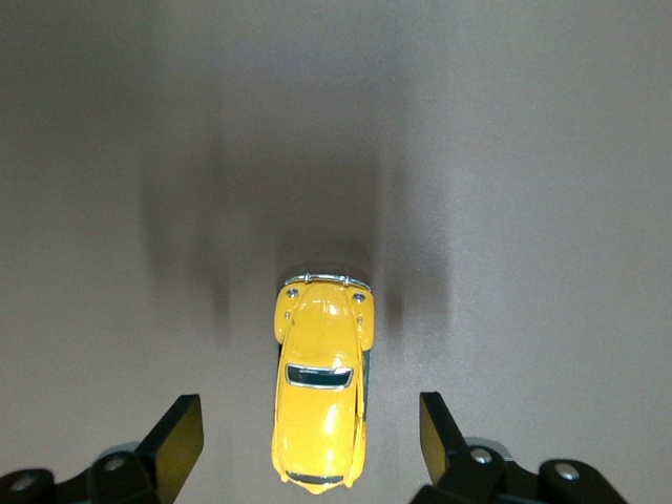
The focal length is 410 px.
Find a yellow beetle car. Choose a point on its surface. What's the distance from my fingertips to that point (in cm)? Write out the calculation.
Where the fingertips would meet: at (311, 401), depth ≈ 16.4 cm
Yellow beetle car: at (326, 320), depth ≈ 17.2 cm
Ahead = object depth - fingertip depth = 17.2 - 16.4 = 0.8 cm
Right of the fingertips ≈ 0.6 cm
Down from the fingertips ≈ -3.1 cm
Straight-line distance = √(ahead² + right² + down²) = √(0.8² + 0.6² + (-3.1)²) = 3.3 cm
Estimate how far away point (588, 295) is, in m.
0.194
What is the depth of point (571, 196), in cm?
18.9
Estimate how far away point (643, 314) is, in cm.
19.3
